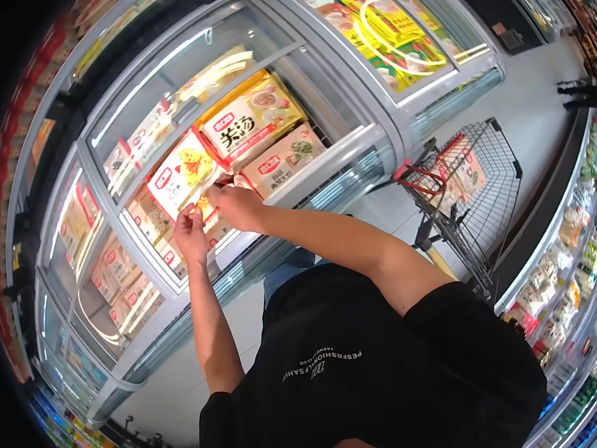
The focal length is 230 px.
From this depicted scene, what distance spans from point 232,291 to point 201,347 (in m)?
0.325

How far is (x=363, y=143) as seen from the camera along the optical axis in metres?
0.522

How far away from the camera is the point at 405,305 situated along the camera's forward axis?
0.236 m

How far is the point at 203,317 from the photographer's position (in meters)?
0.398

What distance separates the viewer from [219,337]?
0.387 metres

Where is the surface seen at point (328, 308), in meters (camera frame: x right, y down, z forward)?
(0.045, 0.135, 0.344)

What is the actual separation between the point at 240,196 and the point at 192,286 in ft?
0.673

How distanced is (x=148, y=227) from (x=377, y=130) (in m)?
0.860

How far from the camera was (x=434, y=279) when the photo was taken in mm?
236

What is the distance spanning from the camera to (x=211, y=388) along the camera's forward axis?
1.075 feet

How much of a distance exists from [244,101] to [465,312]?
80.8cm

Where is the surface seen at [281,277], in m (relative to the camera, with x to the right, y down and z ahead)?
(-0.051, 0.149, 0.632)

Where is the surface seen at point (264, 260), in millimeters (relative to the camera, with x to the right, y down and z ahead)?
(-112, 118, 730)

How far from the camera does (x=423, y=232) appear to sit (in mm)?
482

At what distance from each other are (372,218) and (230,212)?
1243 millimetres

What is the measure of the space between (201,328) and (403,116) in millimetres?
674

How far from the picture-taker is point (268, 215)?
0.399 m

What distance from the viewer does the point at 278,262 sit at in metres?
0.714
